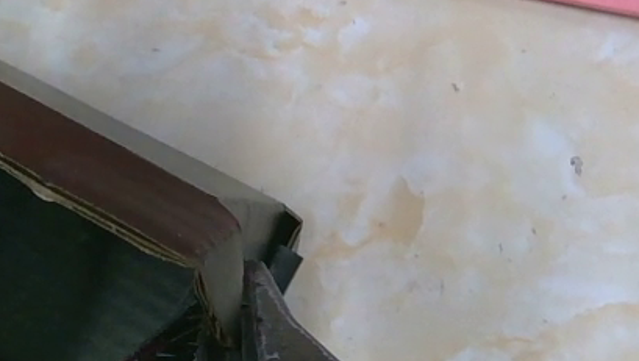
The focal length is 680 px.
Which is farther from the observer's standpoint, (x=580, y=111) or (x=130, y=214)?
(x=580, y=111)

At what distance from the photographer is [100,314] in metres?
0.181

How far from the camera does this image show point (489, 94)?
0.225 meters

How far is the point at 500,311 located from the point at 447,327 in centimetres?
1.6

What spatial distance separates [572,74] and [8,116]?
0.182 metres

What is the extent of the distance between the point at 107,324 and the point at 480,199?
0.118 metres

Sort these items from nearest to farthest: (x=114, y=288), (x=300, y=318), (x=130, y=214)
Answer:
(x=130, y=214) < (x=114, y=288) < (x=300, y=318)

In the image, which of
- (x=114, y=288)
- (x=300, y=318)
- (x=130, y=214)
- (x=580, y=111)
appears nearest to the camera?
(x=130, y=214)

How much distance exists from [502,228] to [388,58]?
0.218 ft

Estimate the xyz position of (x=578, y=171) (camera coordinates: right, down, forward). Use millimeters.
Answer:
(80, -3, 218)

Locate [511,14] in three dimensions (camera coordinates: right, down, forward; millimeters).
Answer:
(64, -56, 234)

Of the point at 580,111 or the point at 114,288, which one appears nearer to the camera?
the point at 114,288

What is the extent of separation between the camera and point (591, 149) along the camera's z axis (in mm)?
220

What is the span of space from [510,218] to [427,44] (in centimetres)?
6.3

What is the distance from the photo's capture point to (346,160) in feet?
0.715

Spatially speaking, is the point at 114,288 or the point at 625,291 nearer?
the point at 114,288

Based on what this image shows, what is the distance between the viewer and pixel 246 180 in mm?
215

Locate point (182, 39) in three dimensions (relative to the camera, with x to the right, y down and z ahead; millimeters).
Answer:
(-48, -48, 230)

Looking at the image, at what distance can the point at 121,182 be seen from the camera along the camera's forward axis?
0.100m

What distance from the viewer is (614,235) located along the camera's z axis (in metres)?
0.212

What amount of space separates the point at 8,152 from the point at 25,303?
0.334ft

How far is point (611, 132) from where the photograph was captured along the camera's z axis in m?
0.222

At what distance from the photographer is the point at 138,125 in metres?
0.220
